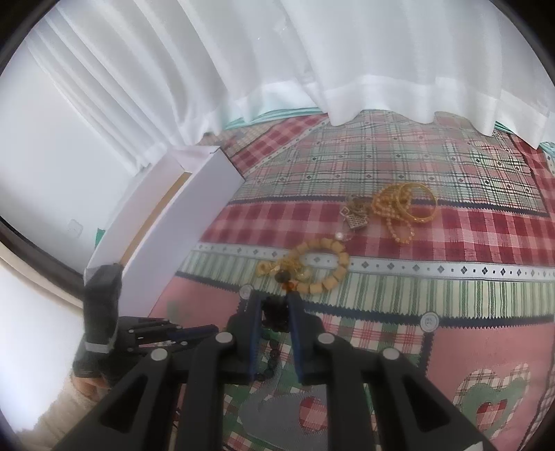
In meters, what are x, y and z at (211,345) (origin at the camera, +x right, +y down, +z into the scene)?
(-0.024, 0.041, 0.073)

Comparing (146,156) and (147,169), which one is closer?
(146,156)

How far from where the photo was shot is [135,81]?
1.555 feet

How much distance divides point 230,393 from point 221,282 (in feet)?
0.577

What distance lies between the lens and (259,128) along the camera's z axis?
546 mm

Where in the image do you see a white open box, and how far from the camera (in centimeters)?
[194,215], 38.8 centimeters

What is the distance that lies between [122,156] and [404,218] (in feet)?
4.173

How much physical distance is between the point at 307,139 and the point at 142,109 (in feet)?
2.116

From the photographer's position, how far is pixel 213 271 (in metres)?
0.354

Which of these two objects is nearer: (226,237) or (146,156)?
(226,237)

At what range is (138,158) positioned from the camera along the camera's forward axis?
909 mm

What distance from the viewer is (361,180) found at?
0.312 meters

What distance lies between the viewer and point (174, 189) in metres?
0.588

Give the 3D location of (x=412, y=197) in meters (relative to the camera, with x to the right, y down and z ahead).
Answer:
(0.201, -0.060, 0.256)

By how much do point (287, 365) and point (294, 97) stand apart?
0.600 meters

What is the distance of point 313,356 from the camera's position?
0.239ft

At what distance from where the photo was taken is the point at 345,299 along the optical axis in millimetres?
238

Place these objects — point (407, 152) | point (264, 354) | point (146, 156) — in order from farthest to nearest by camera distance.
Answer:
point (146, 156) → point (407, 152) → point (264, 354)
